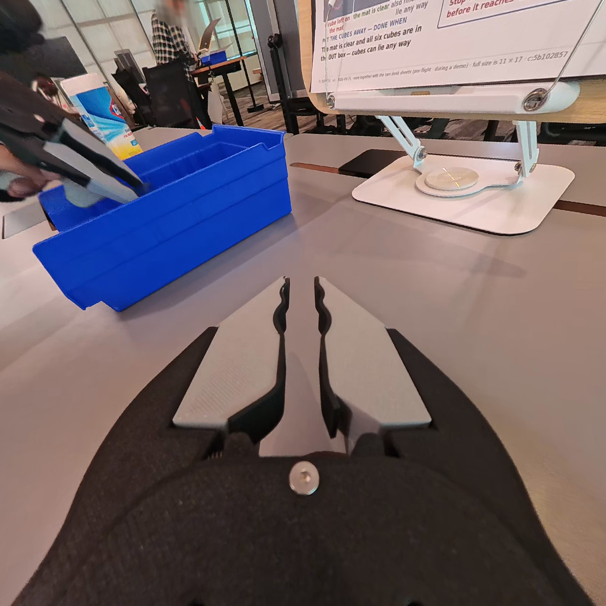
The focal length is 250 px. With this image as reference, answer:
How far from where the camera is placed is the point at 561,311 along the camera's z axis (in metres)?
0.191

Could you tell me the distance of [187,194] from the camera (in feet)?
0.891

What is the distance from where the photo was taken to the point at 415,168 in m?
0.382

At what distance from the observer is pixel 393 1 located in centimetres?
21.1

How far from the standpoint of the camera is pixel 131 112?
439.8cm

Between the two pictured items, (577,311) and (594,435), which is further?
(577,311)

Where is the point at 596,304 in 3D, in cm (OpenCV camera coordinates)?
(21.8, 0.1, 18.9)

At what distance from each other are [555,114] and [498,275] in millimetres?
116

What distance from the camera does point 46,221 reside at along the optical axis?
59.9 cm

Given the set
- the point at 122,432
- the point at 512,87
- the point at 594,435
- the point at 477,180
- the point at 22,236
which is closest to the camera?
the point at 122,432

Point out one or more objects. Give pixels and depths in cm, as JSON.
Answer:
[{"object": "grey table", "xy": [426, 278], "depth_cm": 24.0}, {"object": "dark-framed standing desk", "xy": [223, 65], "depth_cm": 333.9}]

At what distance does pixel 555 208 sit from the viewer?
0.890 ft

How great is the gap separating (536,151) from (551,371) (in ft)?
0.820

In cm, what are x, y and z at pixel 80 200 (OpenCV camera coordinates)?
(-26.6, -12.2, 30.4)

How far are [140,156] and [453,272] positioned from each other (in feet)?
1.518

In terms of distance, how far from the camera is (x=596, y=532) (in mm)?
115

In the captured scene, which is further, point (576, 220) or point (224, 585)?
point (576, 220)

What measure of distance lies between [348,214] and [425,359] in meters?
0.300
